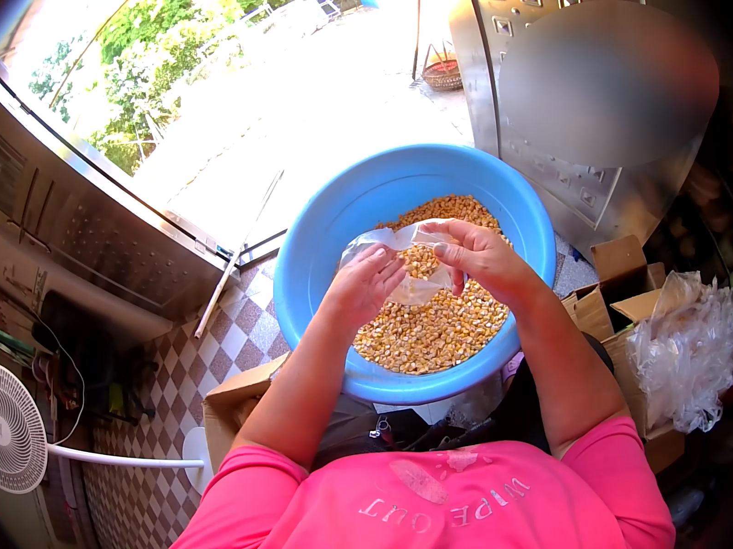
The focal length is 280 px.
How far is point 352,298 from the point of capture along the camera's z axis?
1.186 ft

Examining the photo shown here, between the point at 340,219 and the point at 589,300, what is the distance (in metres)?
0.56

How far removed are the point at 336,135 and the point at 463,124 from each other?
97.4 centimetres

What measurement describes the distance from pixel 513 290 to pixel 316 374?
0.24m

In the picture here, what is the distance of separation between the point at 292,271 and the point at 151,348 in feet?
5.03

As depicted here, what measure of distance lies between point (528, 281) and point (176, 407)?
5.138 feet

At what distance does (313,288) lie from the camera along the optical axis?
1.716ft

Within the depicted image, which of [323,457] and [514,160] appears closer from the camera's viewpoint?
[323,457]

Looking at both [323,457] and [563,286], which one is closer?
[323,457]

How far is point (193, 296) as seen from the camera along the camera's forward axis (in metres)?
1.31

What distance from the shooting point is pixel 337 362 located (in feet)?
1.14

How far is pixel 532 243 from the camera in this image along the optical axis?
0.37 meters

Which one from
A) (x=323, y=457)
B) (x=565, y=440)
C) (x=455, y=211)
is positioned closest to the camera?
(x=565, y=440)

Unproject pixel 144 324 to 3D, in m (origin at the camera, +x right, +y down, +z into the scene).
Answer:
(-1.313, 0.289, 1.270)

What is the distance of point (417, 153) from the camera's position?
0.49m

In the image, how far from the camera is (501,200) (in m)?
0.45

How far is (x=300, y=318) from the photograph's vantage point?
45.2cm

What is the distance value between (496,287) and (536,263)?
141 millimetres

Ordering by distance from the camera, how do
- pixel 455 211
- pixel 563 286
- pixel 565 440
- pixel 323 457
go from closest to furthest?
pixel 565 440, pixel 323 457, pixel 455 211, pixel 563 286

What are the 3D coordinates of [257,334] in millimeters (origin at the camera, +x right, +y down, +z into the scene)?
(-452, 249, 1093)

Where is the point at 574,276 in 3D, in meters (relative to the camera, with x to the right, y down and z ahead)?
(0.669, 0.001, 0.724)

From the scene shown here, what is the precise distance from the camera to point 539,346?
259 mm

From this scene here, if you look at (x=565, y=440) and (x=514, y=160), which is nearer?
(x=565, y=440)
